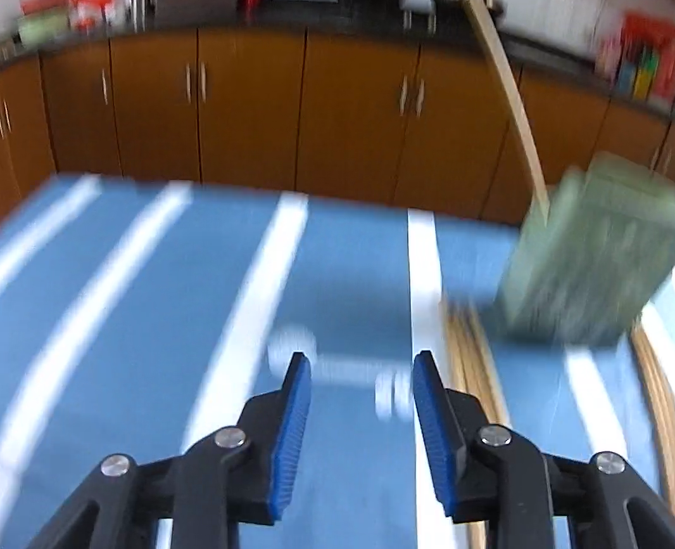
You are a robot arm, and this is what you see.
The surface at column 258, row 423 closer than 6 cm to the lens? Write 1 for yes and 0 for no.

0

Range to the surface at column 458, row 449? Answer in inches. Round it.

Depth: 3 in.

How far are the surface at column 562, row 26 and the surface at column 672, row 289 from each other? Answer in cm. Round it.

Around 170 cm, point to point.

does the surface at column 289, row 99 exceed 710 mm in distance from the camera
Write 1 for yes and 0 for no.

1

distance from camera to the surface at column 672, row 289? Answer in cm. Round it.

Close to 36 cm.

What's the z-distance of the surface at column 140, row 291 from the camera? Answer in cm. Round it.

Approximately 28 cm.

